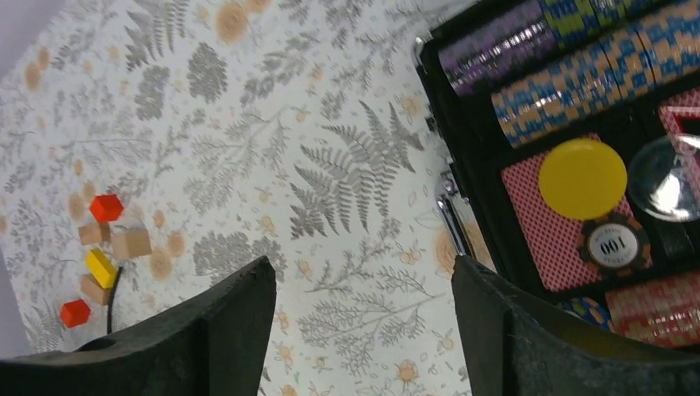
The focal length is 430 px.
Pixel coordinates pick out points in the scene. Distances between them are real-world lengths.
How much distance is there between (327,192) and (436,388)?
0.192 meters

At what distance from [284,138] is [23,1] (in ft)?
1.423

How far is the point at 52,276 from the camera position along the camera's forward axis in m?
0.651

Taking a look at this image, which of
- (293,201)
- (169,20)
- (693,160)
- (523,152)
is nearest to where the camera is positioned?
(693,160)

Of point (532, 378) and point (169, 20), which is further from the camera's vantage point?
point (169, 20)

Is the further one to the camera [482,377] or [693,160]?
[693,160]

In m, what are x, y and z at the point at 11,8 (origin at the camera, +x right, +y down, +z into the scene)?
(-0.435, -0.243, 0.575)

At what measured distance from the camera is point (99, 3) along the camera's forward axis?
1.783 ft

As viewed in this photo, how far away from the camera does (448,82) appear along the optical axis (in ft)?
0.960

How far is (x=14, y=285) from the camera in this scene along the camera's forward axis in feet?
2.343

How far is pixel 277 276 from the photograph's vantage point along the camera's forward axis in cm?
43.0

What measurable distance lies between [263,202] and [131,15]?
0.286m

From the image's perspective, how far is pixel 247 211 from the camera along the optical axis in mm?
444

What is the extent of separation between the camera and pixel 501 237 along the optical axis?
280 mm

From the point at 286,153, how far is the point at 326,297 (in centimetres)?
14.1

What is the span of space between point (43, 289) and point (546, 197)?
0.727 m

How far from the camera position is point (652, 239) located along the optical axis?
253mm

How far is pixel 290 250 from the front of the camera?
41.9cm

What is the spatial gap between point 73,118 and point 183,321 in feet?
2.024

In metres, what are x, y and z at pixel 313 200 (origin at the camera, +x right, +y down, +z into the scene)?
(-0.033, 0.003, 0.403)

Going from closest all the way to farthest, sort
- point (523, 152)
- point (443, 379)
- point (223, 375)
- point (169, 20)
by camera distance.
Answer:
point (223, 375)
point (523, 152)
point (443, 379)
point (169, 20)

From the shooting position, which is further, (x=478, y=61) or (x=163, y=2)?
(x=163, y=2)

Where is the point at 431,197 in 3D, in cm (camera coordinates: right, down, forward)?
(6.5, 0.0, 34.4)
